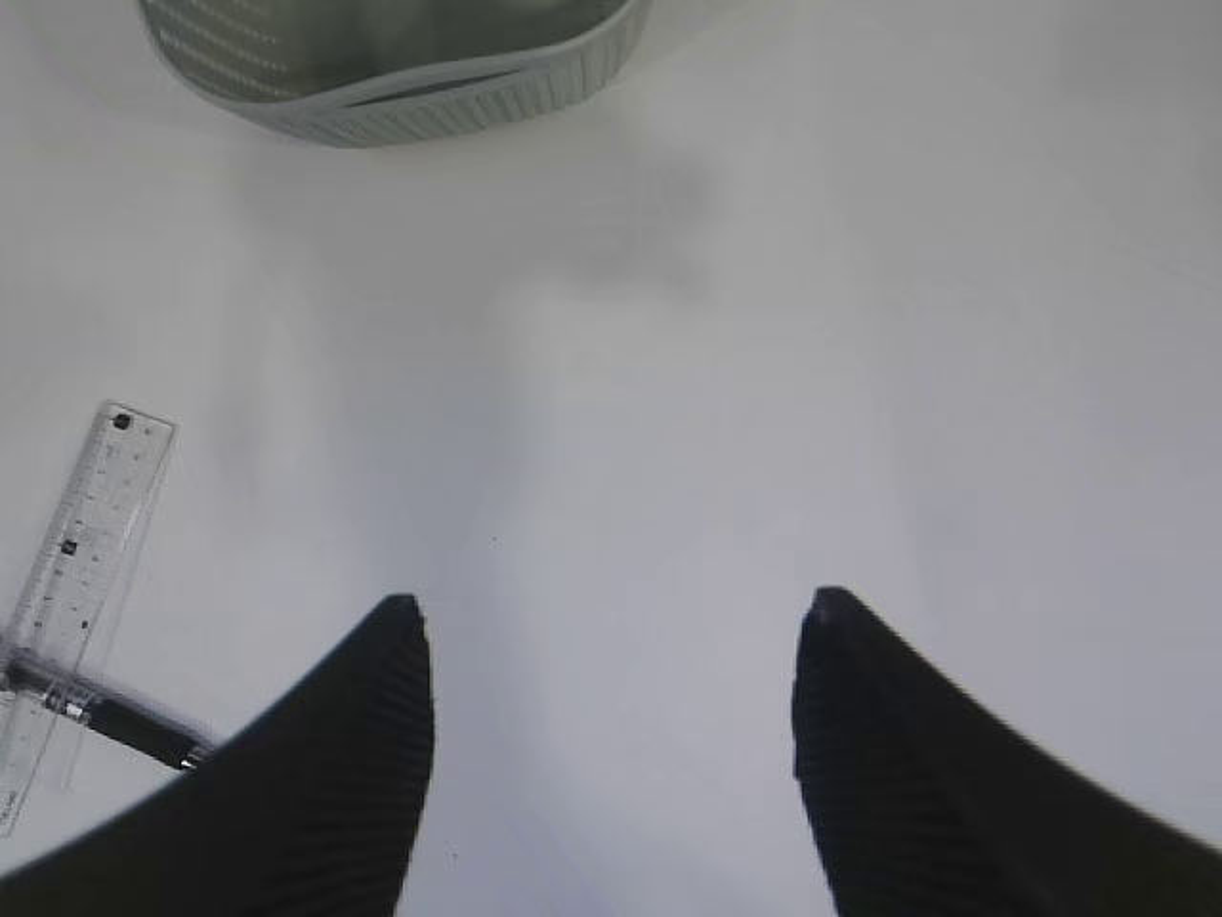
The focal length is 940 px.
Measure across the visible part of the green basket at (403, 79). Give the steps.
True size ≈ 12.8 cm
Edges: (176, 73), (615, 73)
Size in the image = 615 - 176 = 439 px
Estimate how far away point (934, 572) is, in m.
0.340
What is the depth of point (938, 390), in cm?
33.8
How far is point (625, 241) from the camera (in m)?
0.344
